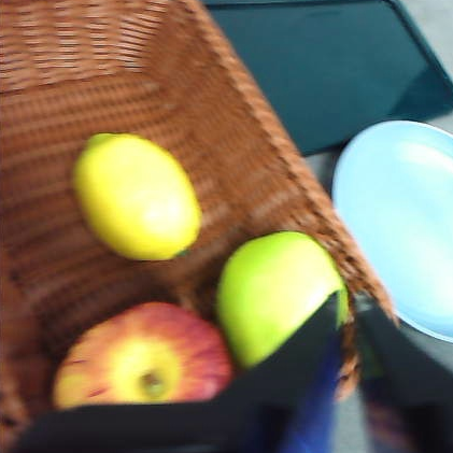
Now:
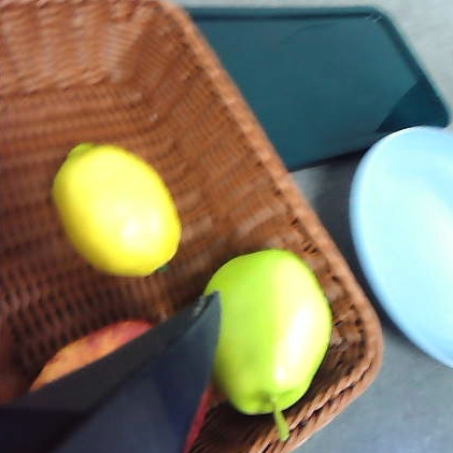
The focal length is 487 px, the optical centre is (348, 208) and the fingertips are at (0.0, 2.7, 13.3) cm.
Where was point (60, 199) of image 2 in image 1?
[81, 188]
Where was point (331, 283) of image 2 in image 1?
[346, 263]
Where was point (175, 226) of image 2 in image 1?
[195, 210]
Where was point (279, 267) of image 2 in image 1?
[295, 248]
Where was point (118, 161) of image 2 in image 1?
[139, 149]
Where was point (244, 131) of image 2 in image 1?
[259, 117]
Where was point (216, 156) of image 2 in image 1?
[232, 142]
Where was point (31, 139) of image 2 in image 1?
[50, 130]
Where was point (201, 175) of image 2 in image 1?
[217, 162]
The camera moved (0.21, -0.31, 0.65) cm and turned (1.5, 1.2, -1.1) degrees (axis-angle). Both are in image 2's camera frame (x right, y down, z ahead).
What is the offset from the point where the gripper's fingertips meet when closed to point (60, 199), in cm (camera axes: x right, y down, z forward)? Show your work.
Match in image 1: (81, 188)
Lens distortion: small
Without the rotation = (81, 188) rotated by (-1.5, -1.2, 1.1) degrees = (68, 195)
Shift in x = 68 - 60 = 8 px, too small to triangulate
Depth by eye ~ 25.0 cm
Right of the camera ~ -14.6 cm
Down from the camera ~ -0.4 cm
Offset = (right, down, depth) - fingertips = (-14.6, -0.4, 25.0) - (0.0, 2.7, 13.3) = (-14.6, -3.1, 11.7) cm
Between the fingers? no
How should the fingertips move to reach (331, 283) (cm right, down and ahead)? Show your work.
Match in image 1: (346, 263)
Lens distortion: small
Without the rotation = (346, 263) rotated by (-1.5, -1.2, 1.1) degrees = (335, 276)
Shift in y = 276 - 283 = -7 px, too small to triangulate
Depth by eye ~ 29.7 cm
Right of the camera = (x - centre x) * depth / focal length = (331 - 348) * 29.7 / 487 = -1.0 cm
Down from the camera = (y - centre y) * depth / focal length = (283 - 208) * 29.7 / 487 = 4.6 cm
Offset = (right, down, depth) - fingertips = (-1.0, 4.6, 29.7) - (0.0, 2.7, 13.3) = (-1.0, 1.9, 16.4) cm
Between the fingers? no
